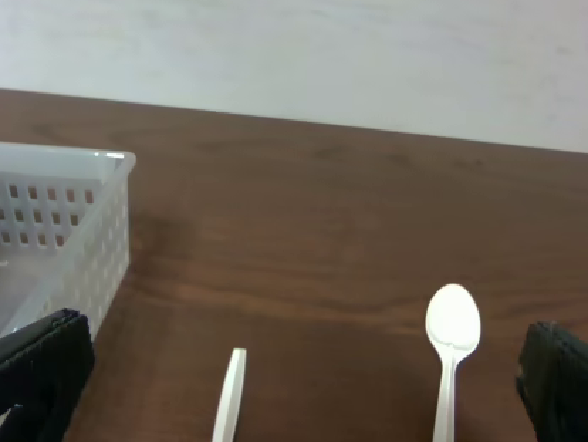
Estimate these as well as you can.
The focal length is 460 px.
in the cam frame, jaws up or down toward the spoon handle at column 446, row 412 down
